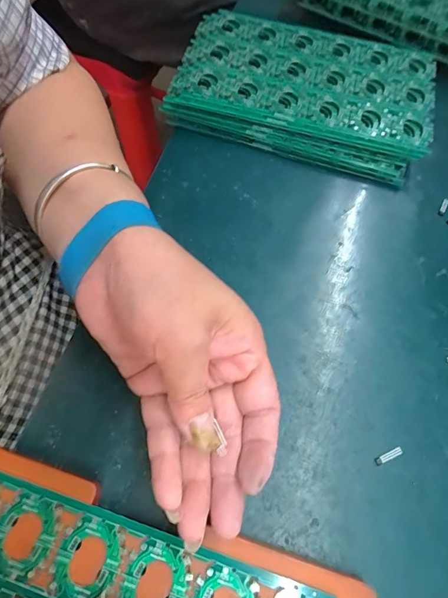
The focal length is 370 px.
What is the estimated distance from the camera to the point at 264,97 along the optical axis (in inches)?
12.06

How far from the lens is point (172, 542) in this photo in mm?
184

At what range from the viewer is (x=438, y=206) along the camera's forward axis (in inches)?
12.04

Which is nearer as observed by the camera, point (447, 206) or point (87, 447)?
point (87, 447)

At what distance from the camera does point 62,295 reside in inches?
11.94

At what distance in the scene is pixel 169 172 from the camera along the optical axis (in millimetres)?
295

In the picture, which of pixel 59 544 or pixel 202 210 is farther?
pixel 202 210

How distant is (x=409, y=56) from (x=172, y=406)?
0.386m

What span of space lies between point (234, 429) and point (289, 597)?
0.080 m

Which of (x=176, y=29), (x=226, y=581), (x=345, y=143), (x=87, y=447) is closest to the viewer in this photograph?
(x=226, y=581)

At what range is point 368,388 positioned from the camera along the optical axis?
9.34 inches

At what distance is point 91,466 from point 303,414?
12.7 centimetres

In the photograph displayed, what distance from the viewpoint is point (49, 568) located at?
0.177m

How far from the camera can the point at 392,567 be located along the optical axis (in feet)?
0.648

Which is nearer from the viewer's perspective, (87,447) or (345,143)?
(87,447)

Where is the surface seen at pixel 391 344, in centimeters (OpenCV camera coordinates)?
(11.3, 3.0, 25.2)

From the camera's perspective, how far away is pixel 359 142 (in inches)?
11.96

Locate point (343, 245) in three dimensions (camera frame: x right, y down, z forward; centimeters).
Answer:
(9.0, -4.0, 28.2)

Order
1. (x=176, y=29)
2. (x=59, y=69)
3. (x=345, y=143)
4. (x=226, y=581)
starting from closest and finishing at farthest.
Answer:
(x=226, y=581), (x=59, y=69), (x=345, y=143), (x=176, y=29)

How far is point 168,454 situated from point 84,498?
2.15 inches

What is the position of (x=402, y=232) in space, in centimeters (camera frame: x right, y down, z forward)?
(13.8, -5.2, 28.8)

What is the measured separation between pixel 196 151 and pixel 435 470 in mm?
284

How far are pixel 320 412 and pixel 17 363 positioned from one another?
207 mm
